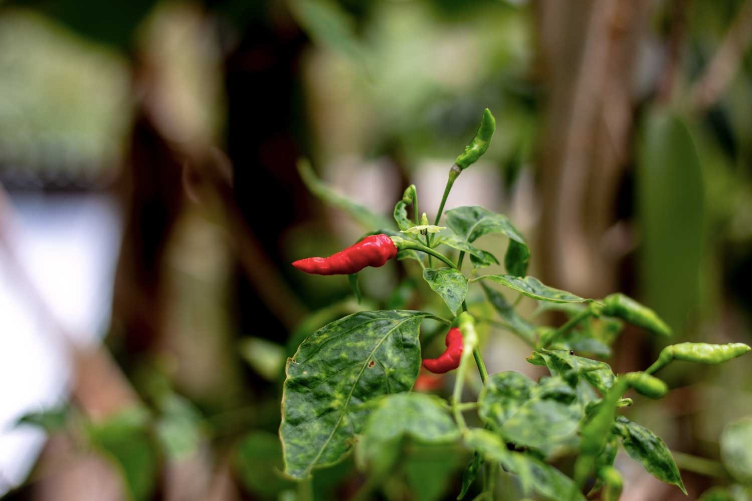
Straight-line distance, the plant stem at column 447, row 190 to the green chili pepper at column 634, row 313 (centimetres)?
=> ~7.4 centimetres
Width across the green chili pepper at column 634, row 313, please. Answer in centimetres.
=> ~0.7 centimetres
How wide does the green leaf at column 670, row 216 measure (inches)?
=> ~1.6 inches
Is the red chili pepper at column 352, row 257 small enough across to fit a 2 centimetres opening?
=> Yes
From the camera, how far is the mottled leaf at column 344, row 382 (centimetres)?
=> ~22.8 centimetres
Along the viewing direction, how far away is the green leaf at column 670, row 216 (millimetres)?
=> ~532 millimetres
